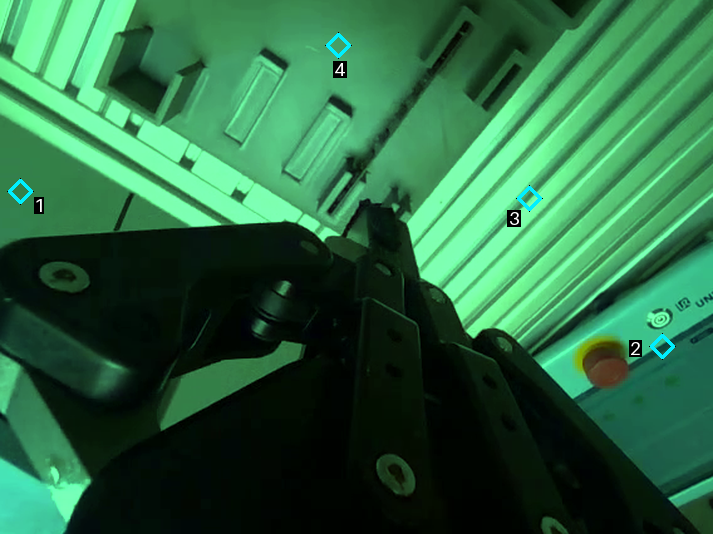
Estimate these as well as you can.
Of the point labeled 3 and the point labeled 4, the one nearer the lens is the point labeled 4.
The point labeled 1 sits 342mm from the camera.
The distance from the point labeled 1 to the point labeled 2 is 473mm.
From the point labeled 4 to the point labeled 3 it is 161mm.
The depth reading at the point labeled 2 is 364mm.
